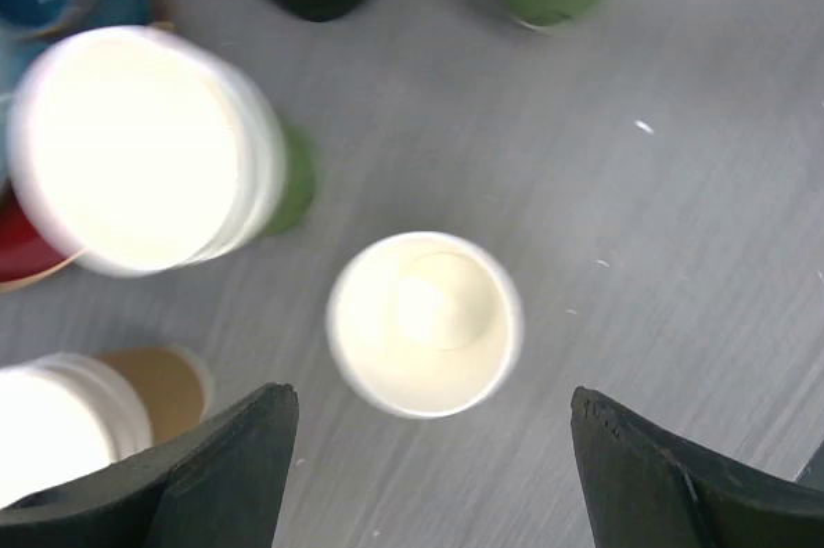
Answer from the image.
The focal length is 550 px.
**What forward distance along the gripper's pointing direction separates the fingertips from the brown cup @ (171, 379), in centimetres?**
About 10.7 centimetres

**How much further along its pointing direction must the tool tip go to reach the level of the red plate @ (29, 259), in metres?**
About 0.192 metres

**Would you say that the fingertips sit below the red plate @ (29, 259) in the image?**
Yes

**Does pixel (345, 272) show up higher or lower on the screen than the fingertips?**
Higher

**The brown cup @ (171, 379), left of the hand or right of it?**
Left

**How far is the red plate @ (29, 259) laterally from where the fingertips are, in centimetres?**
Left 27.8 centimetres

